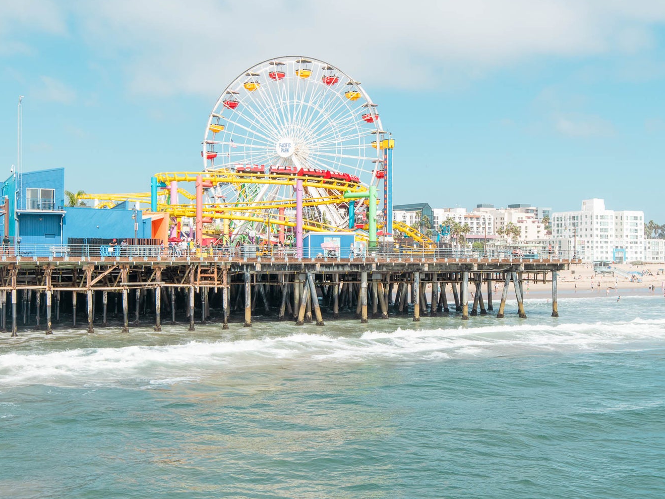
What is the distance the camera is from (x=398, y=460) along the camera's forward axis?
15380 mm

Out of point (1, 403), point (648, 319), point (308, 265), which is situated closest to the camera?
point (1, 403)

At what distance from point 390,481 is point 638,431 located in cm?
729

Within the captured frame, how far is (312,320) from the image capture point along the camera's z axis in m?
42.6

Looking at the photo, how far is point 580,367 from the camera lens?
27.2 m

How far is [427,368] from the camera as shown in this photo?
87.4 feet

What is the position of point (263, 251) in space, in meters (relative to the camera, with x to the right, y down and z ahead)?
(-4.38, 0.14, 48.07)

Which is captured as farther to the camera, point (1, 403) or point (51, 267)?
point (51, 267)

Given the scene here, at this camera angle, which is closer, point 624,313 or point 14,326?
point 14,326

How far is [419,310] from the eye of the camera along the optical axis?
146 ft

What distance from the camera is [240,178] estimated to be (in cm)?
5123

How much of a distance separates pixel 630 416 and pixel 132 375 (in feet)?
51.8

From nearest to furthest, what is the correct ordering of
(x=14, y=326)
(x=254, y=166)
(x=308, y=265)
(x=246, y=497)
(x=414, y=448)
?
(x=246, y=497) → (x=414, y=448) → (x=14, y=326) → (x=308, y=265) → (x=254, y=166)

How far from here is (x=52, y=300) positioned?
4624 centimetres

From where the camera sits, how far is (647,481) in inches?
550

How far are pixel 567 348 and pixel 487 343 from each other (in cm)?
363

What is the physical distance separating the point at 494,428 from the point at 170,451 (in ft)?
25.3

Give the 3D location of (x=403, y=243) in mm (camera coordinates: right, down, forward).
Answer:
(5450, -414, 55578)

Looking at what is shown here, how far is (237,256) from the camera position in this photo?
149 ft

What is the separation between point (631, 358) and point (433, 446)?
637 inches

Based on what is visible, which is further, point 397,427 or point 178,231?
point 178,231

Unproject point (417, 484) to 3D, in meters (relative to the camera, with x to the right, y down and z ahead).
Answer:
(1.64, 4.54, 14.03)

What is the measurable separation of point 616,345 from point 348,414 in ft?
61.6
